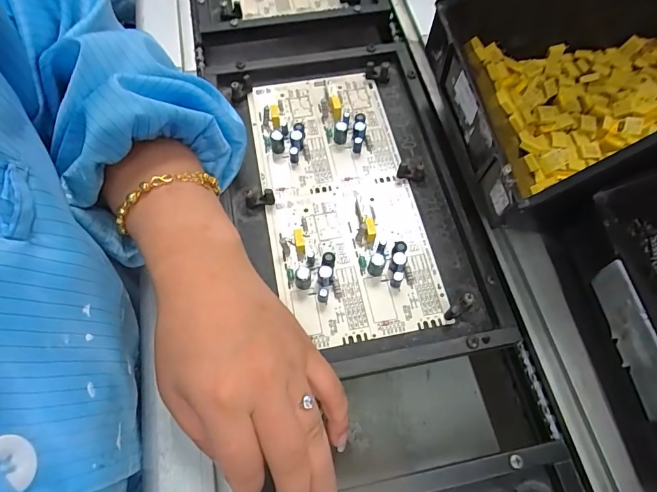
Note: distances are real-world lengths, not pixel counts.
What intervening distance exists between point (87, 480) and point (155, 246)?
10.4 cm

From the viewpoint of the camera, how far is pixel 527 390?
258 millimetres

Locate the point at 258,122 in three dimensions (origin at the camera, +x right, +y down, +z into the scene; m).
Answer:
(-0.055, -0.098, 0.333)

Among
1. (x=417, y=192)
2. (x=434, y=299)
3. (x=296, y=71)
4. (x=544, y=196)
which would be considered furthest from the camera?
(x=296, y=71)

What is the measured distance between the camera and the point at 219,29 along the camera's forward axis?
1.216ft

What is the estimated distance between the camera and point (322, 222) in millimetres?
295

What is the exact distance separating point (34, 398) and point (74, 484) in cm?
3.9

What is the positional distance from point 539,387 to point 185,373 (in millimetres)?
202

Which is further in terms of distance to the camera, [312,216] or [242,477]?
[312,216]

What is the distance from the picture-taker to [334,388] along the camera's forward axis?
22.1 centimetres

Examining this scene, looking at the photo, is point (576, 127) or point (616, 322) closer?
point (616, 322)

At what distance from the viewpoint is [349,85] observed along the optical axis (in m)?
0.357

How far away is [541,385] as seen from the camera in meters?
0.254

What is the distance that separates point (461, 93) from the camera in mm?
268

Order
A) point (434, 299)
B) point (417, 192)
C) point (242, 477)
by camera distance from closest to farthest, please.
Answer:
point (242, 477), point (434, 299), point (417, 192)

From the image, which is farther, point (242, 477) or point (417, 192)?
point (417, 192)

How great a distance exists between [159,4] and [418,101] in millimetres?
250

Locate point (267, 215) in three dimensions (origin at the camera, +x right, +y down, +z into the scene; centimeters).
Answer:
(-4.3, -2.2, 29.7)

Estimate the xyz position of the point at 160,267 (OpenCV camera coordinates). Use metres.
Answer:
(-0.083, 0.011, 0.209)

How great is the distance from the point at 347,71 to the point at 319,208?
138mm

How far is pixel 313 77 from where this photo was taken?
14.19 inches

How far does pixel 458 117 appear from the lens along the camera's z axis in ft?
0.900

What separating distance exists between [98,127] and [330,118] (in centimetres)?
17.7
